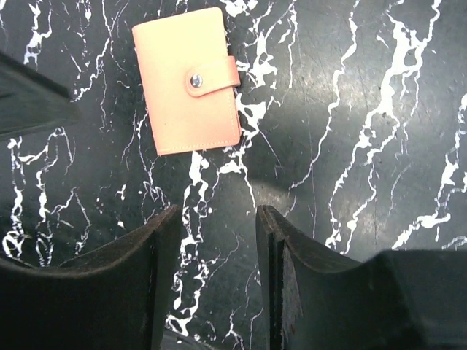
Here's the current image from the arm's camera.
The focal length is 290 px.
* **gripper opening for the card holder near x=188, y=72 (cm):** 8
